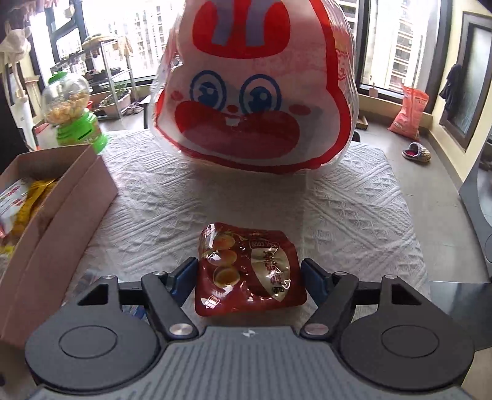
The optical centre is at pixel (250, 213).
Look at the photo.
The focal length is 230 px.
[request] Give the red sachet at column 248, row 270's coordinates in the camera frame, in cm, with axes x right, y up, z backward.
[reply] [0.0, -3.5, -12.7]
